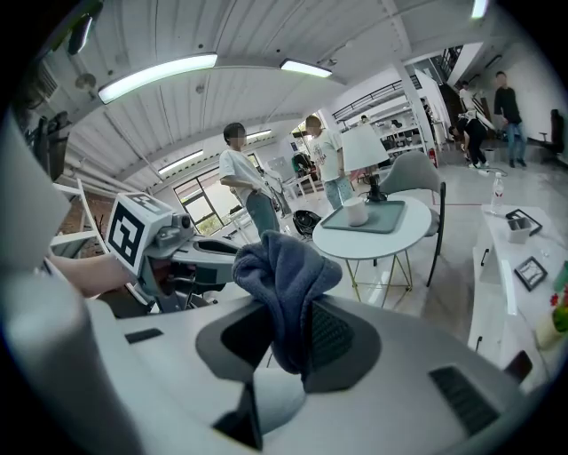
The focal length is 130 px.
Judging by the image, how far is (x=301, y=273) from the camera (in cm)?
9.2

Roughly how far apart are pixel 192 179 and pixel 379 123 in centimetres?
583.8

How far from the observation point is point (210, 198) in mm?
4354

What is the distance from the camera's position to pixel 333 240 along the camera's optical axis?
1.603 feet

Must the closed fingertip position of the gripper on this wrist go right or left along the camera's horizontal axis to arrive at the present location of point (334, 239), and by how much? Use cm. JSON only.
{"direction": "right", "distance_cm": 18.6}

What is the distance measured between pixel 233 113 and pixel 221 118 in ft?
1.02

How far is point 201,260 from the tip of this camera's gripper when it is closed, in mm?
85

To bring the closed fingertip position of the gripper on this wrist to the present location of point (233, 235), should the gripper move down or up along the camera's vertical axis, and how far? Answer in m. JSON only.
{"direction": "down", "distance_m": 0.264}

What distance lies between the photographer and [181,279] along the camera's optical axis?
0.400 feet

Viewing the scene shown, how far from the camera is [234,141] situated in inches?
45.61

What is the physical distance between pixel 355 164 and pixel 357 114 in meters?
4.09

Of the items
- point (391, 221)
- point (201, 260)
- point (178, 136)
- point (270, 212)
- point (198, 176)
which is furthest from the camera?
point (198, 176)

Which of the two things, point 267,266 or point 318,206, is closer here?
point 267,266

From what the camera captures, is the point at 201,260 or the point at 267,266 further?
the point at 201,260

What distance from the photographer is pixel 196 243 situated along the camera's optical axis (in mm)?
156

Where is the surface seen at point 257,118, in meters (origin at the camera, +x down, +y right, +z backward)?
(-3.074, -0.842, -3.243)

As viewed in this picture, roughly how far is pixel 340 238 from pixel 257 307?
45.8cm

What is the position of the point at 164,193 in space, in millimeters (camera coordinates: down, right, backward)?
(-1036, -4005, -3435)

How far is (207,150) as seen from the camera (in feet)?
11.29

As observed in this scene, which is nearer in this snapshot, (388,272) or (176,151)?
(388,272)

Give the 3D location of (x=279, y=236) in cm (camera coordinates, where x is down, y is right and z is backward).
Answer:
(0.9, -0.6, -10.4)

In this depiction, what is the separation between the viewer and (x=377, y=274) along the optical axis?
0.90m

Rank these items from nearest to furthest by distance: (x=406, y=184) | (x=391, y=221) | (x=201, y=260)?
(x=201, y=260), (x=391, y=221), (x=406, y=184)

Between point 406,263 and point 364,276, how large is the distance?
338mm

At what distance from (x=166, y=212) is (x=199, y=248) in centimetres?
7.5

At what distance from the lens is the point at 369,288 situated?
83.3cm

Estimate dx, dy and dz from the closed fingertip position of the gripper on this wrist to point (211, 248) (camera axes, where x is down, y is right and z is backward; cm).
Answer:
(-1.9, -10.3, -7.2)
